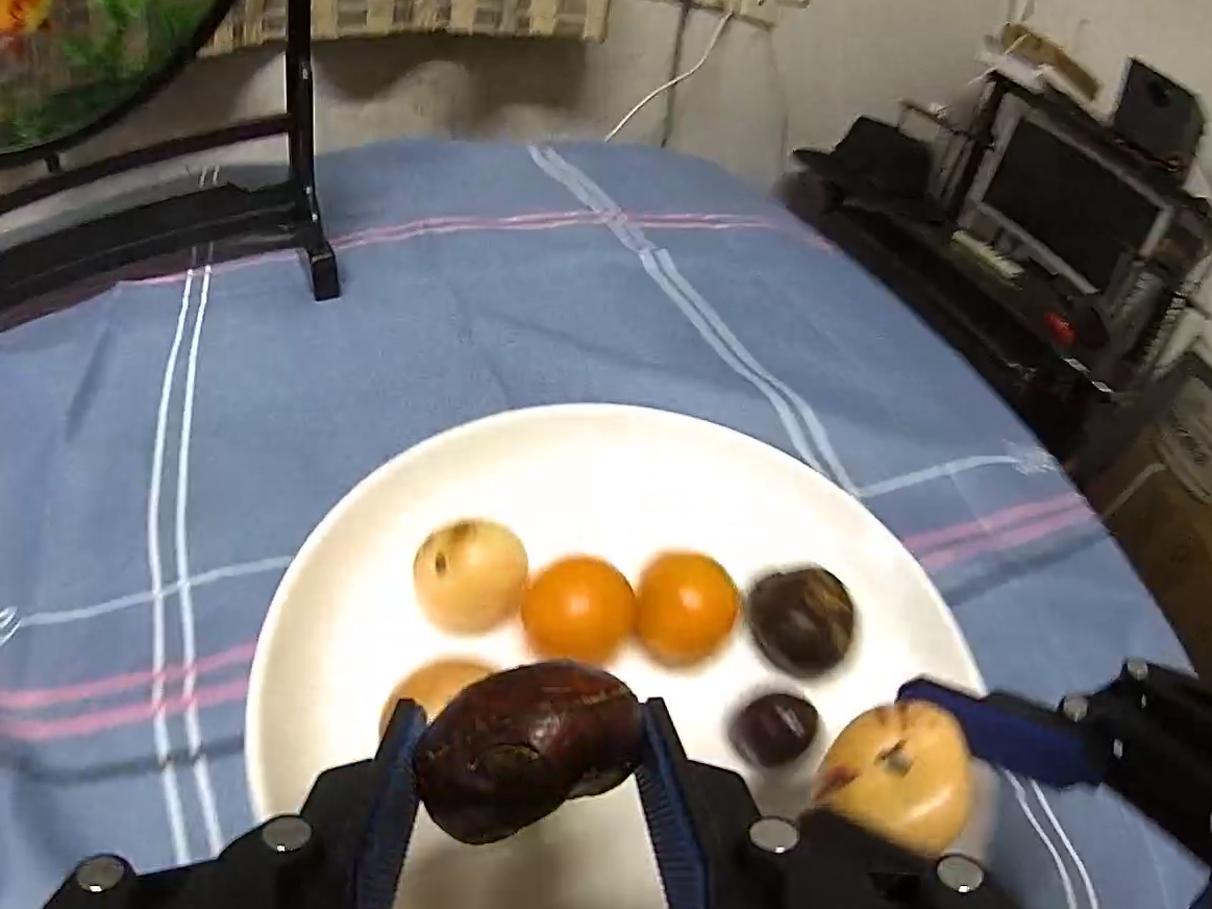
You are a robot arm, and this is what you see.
Of the tan round fruit at (x=472, y=563) and the black stand at (x=241, y=220), the one in front from the camera's view is the tan round fruit.
Measured across, the tan round fruit at (x=472, y=563) comes to 3.8 cm.
